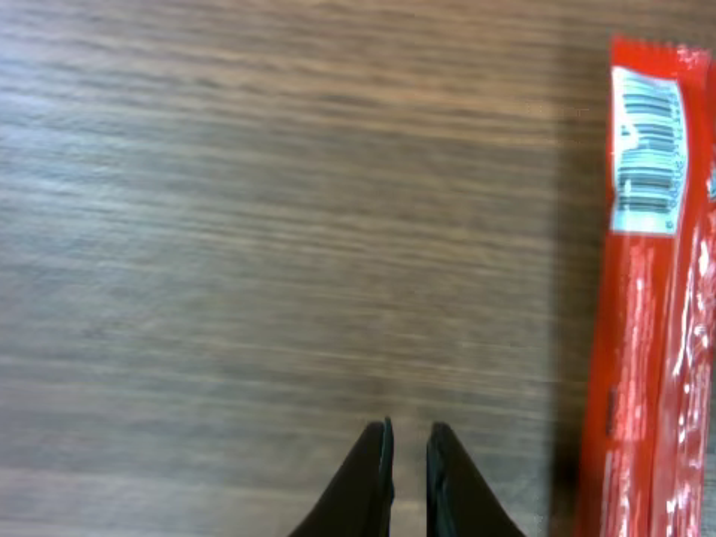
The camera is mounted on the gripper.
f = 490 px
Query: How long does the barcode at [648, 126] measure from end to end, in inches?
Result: 1.2 inches
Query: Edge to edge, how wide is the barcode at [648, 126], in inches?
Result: 0.6 inches
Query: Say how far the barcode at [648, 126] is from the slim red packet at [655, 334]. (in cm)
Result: 4.1 centimetres
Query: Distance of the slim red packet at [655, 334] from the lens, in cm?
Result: 9.6 centimetres
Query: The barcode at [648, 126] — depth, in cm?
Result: 9.5 centimetres
